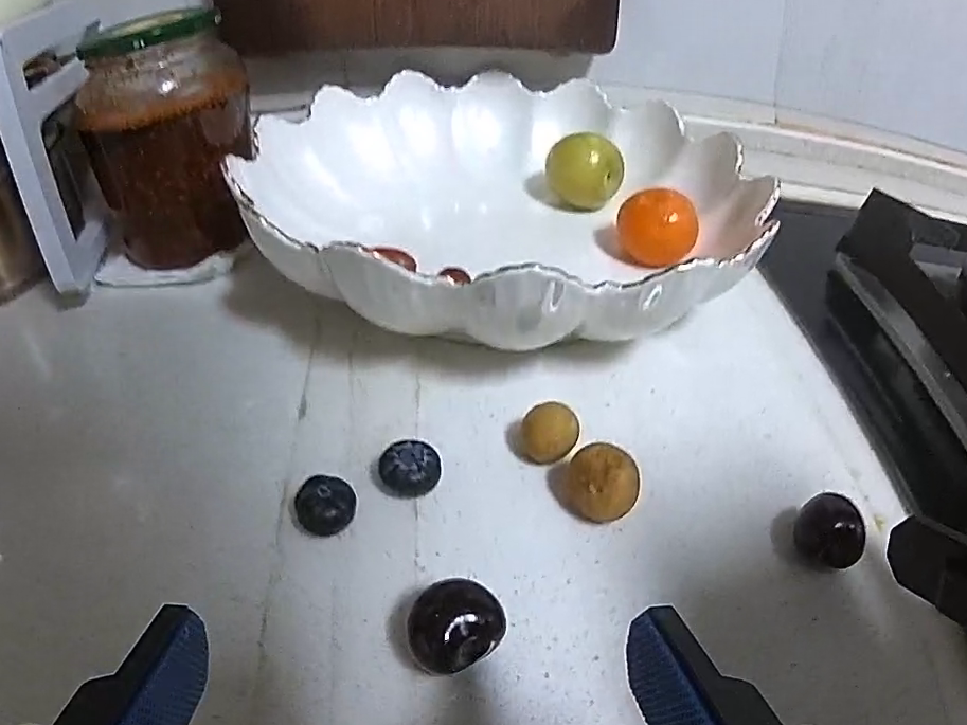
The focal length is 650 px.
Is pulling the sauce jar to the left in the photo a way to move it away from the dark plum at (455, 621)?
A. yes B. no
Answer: A.
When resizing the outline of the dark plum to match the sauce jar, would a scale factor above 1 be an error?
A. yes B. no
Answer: B.
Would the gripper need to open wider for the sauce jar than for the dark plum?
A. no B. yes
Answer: B.
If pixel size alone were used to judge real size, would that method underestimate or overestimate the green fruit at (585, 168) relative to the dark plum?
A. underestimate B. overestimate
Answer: A.
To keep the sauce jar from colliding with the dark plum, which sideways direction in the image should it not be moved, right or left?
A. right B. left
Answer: A.
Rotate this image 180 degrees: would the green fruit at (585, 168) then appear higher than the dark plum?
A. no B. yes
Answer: A.
